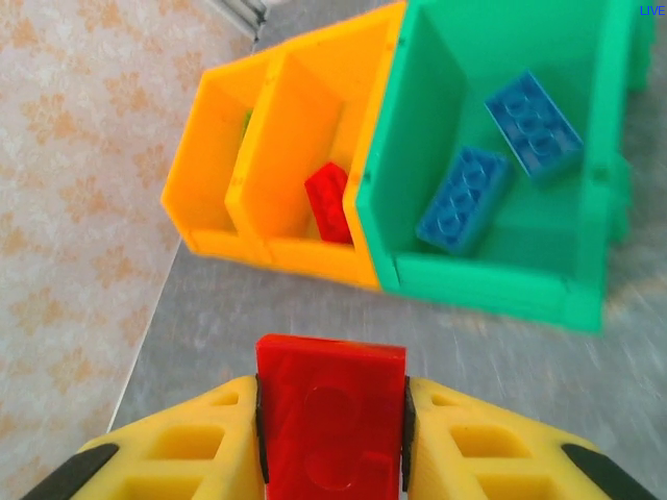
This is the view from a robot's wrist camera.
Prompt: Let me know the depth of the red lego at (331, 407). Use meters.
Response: 0.084 meters

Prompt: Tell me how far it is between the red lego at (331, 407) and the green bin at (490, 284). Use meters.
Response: 0.146 meters

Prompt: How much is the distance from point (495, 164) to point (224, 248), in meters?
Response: 0.243 meters

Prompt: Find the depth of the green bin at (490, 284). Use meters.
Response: 0.206 meters

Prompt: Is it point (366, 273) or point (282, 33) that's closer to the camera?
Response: Point (366, 273)

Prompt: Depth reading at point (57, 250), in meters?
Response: 0.484 meters

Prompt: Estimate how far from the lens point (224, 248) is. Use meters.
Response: 0.374 meters

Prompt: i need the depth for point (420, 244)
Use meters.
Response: 0.268 meters

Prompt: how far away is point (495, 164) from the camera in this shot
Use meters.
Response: 0.244 meters

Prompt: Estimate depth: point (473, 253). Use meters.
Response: 0.258 meters

